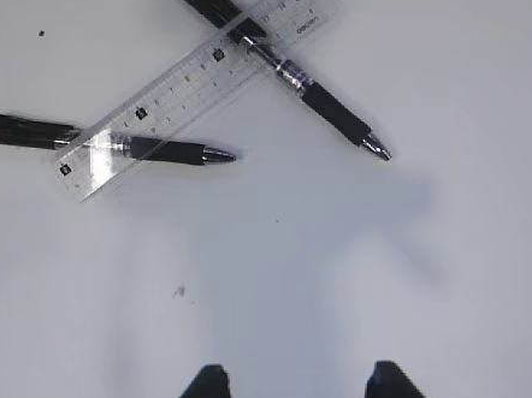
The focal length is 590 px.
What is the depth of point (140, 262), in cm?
31.8
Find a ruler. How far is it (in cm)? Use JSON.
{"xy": [219, 66], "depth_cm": 30.1}
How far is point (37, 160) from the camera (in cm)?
32.4
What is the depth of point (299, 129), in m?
0.31
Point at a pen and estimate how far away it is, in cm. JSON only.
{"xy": [11, 130], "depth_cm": 31.6}
